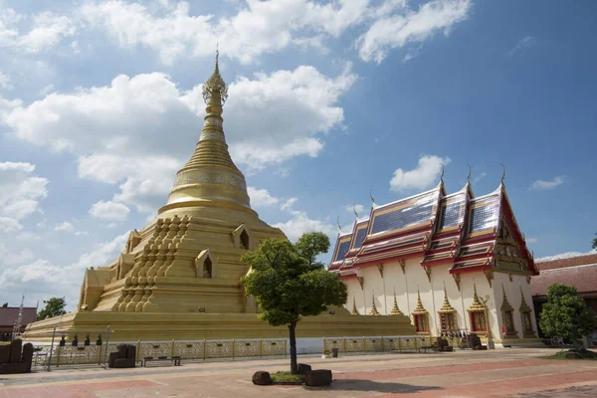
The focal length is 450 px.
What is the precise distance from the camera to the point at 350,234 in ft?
164

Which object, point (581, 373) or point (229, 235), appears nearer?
point (581, 373)

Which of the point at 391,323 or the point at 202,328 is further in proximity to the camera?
the point at 391,323

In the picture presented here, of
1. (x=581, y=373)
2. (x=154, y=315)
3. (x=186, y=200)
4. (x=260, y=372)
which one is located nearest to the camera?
(x=260, y=372)

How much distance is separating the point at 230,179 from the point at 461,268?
18.1 m

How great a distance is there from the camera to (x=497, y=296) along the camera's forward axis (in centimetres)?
3169

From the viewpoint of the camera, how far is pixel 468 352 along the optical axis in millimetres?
24875

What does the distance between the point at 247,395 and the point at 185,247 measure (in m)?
18.3

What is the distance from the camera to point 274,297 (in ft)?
42.2

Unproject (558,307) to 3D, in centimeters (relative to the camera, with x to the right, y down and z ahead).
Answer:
(1192, 499, 2084)

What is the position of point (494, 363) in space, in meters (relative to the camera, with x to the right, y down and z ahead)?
(7.45, 6.28, 17.34)

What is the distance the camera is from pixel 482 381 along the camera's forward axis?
11891mm

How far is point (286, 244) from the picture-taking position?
13.5 meters

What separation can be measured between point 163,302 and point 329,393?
15901 mm

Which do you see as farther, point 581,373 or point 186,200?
point 186,200

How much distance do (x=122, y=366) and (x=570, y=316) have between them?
1909 centimetres

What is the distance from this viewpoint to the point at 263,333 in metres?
24.1

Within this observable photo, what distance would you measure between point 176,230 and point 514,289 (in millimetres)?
24523

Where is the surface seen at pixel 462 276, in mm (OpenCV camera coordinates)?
(12064, 5684, 33531)

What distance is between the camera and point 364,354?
23250mm

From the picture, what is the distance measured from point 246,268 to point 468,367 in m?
15.9

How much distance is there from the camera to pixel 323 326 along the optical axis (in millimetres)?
25844

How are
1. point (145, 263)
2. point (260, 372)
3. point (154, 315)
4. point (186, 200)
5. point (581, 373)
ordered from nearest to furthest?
point (260, 372) → point (581, 373) → point (154, 315) → point (145, 263) → point (186, 200)
